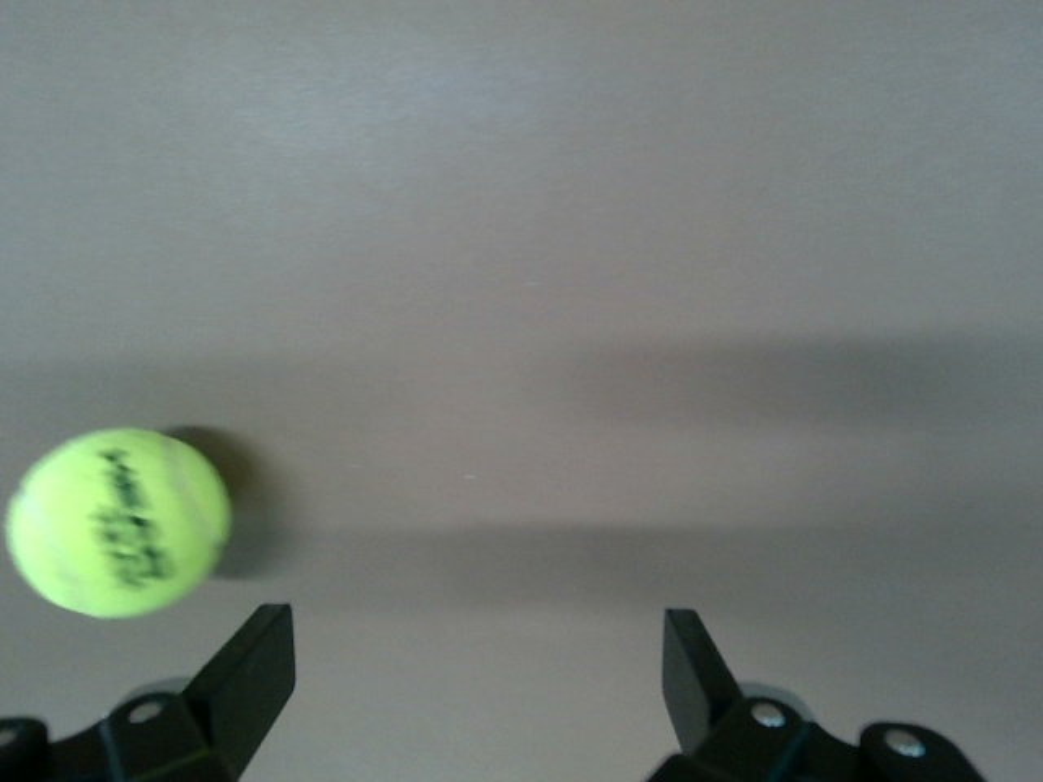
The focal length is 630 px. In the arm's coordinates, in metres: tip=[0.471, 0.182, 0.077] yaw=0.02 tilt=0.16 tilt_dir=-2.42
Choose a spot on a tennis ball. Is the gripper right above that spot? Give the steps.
Tennis ball: pixel (121, 514)
Going straight down, the gripper lands at: (519, 508)
Gap right in the image ≈ -0.116 m
Gap up in the image ≈ 0.017 m
Image right, in the arm's axes = (cos(yaw), sin(yaw)) = (cos(0.02), sin(0.02)) = (1.000, 0.020)
Image up, in the arm's axes = (-sin(yaw), cos(yaw)) = (-0.020, 1.000)
Move = gap right × image right + gap up × image up = -0.116 × (1.000, 0.020) + 0.017 × (-0.020, 1.000) = (-0.116, 0.015) m
Target = tip + move = (0.471, 0.182) + (-0.116, 0.015) = (0.355, 0.197) m
Distance to move = √((-0.116)² + 0.015²) = 0.117 m
Lined up (within 0.02 m)? 0.117 ≥ 0.02, so no
